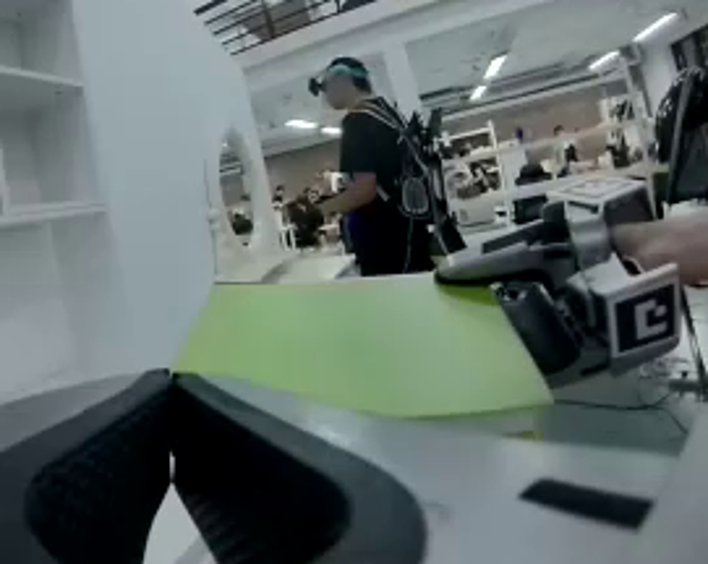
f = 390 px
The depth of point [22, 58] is 693 mm.
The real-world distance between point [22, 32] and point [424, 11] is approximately 4510 mm.
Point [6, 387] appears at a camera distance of 718 mm.
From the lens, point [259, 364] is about 299 mm away.
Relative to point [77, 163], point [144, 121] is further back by 509 mm.
